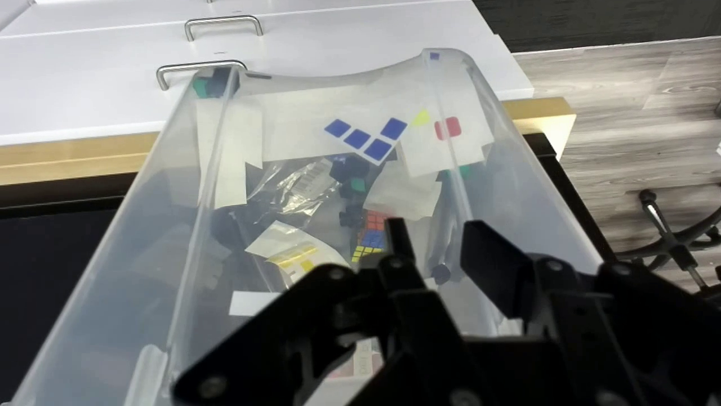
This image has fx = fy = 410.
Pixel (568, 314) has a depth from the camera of 4 inches.
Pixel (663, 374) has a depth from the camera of 4 inches.
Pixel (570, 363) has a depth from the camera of 3 inches.
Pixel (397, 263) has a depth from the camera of 5 inches.
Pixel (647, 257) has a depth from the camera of 83 inches.
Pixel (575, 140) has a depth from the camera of 66 inches.
